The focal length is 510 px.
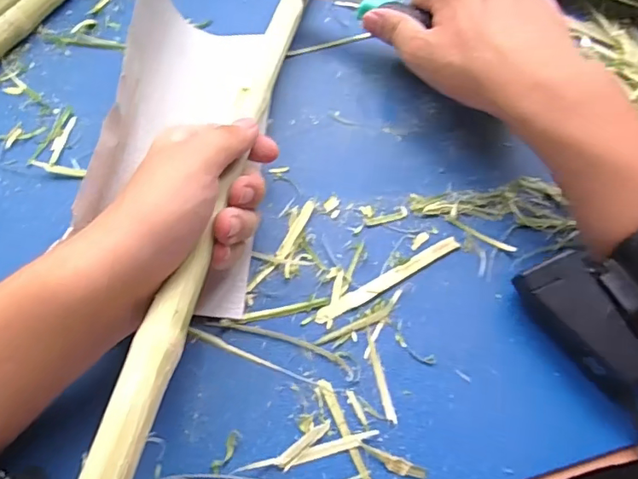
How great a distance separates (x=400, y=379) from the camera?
0.294m

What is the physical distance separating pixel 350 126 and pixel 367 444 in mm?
206

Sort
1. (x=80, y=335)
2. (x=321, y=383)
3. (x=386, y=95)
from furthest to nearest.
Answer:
(x=386, y=95) → (x=321, y=383) → (x=80, y=335)

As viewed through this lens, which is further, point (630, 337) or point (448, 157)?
point (448, 157)

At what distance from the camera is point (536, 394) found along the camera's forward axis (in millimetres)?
302

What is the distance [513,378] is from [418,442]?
6.5cm

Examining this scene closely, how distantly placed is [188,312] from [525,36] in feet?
0.820

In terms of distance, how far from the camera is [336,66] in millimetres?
389

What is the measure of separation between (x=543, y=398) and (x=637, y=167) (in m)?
0.129

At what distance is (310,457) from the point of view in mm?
266

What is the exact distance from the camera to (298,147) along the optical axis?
13.87 inches

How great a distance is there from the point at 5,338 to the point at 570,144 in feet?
0.967

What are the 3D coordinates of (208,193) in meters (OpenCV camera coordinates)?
(-0.054, -0.022, 0.238)

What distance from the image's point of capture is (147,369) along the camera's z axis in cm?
21.4

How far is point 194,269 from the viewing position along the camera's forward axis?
0.244 metres

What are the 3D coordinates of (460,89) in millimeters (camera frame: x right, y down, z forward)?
(86, -94, 326)

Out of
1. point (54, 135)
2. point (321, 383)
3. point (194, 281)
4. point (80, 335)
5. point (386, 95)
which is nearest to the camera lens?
point (80, 335)

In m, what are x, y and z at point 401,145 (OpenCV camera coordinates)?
(0.056, -0.067, 0.365)

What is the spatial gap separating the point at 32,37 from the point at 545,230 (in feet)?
1.293

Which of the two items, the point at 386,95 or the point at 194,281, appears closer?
the point at 194,281

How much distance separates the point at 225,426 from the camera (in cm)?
26.7

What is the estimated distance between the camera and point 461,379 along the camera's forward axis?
0.299 meters

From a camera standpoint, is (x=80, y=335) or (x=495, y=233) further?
(x=495, y=233)
